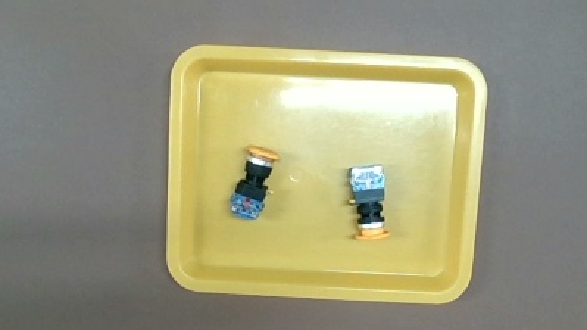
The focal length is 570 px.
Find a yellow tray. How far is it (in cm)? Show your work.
Location: (337, 111)
Endpoints: (170, 166), (478, 183)
Apparent span = sqrt((478 - 170)^2 + (183 - 166)^2) = 308 px
Real span ≈ 33.1 cm
Depth = focal length * real span / apparent span = 570 * 33.1 / 308 = 61.3 cm
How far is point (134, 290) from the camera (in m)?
0.654
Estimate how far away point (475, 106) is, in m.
0.601
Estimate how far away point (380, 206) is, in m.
0.610
